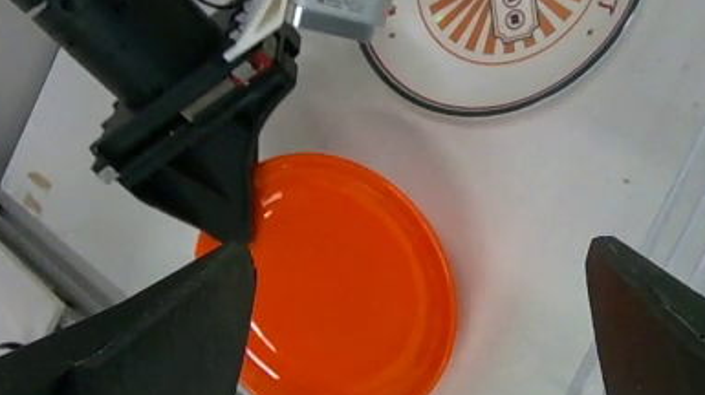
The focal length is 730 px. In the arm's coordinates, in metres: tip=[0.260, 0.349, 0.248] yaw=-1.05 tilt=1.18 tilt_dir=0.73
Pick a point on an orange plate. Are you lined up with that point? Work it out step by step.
Orange plate: at (354, 330)
Spot straight below the gripper: (647, 305)
Error right in the picture ~ -0.153 m
Error up in the picture ~ -0.008 m
Picture right, in the arm's axes = (cos(yaw), sin(yaw)) = (cos(-1.05), sin(-1.05)) = (0.498, -0.867)
Picture up, in the arm's axes = (-sin(yaw), cos(yaw)) = (0.867, 0.498)
Move = error right * picture right + error up * picture up = -0.153 * (0.498, -0.867) + (-0.008) * (0.867, 0.498) = (-0.083, 0.129) m
Goal = tip + move = (0.260, 0.349) + (-0.083, 0.129) = (0.177, 0.478) m
Distance to move = sqrt((-0.083)**2 + 0.129**2) = 0.153 m
Lined up (within 0.02 m)? 0.153 >= 0.02, so no
